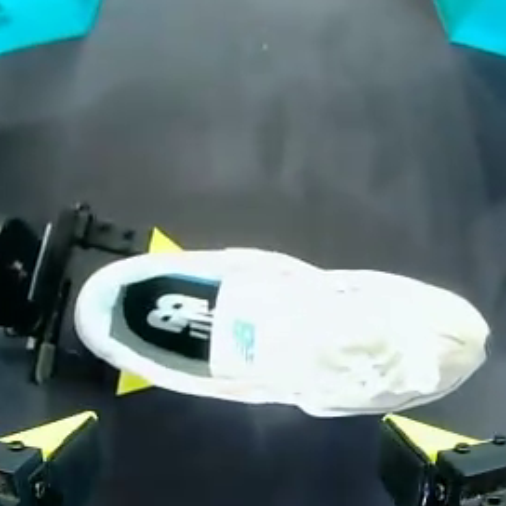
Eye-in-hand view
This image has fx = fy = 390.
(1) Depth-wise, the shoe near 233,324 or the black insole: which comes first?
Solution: the shoe
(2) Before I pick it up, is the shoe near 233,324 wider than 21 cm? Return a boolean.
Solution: false
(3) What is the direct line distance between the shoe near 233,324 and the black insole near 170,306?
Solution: 6.4 cm
